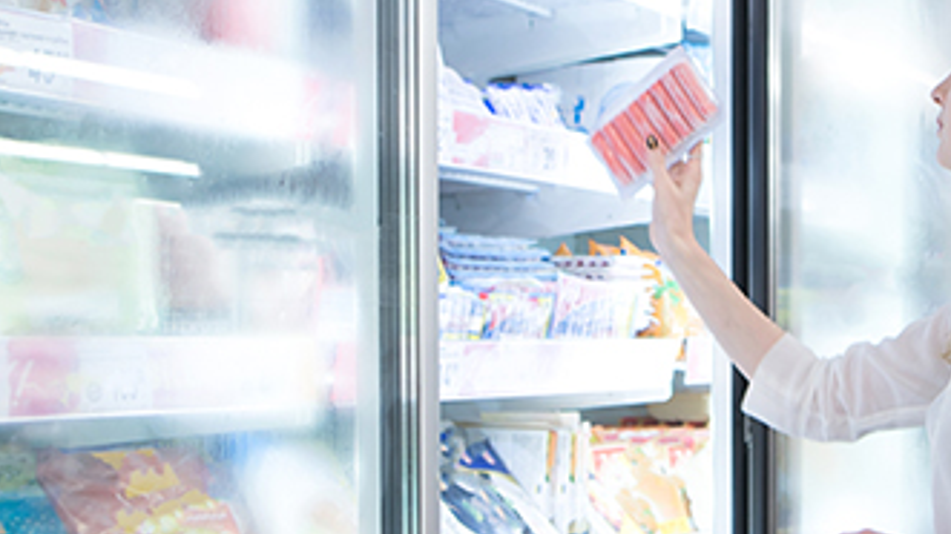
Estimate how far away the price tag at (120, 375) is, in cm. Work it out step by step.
Edge pixels: (75, 376), (156, 377)
True size ~ 8.8 cm
Size in pixels = sqrt((156 - 75)**2 + (377 - 376)**2) = 81 px
Focal length ~ 1140 px
Depth = focal length * true size / size in pixels = 1140 * 8.8 / 81 = 123.9 cm
